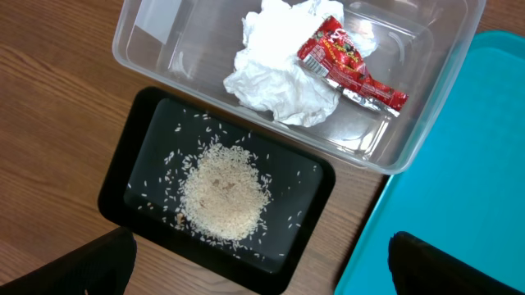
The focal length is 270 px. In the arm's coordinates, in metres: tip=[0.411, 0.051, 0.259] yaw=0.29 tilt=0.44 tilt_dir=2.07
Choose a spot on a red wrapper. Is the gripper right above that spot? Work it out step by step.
Red wrapper: at (329, 54)
Going straight down, the gripper lands at: (281, 169)
Gap right in the picture ≈ 0.056 m
Gap up in the picture ≈ 0.141 m
Picture right, in the arm's axes = (cos(yaw), sin(yaw)) = (cos(0.29), sin(0.29)) = (0.958, 0.286)
Picture up, in the arm's axes = (-sin(yaw), cos(yaw)) = (-0.286, 0.958)
Move = gap right × picture right + gap up × picture up = 0.056 × (0.958, 0.286) + 0.141 × (-0.286, 0.958) = (0.013, 0.151) m
Target = tip + move = (0.411, 0.051) + (0.013, 0.151) = (0.424, 0.202) m
Length of the move = √(0.013² + 0.151²) = 0.152 m
Lined up (within 0.02 m)? 0.152 ≥ 0.02, so no
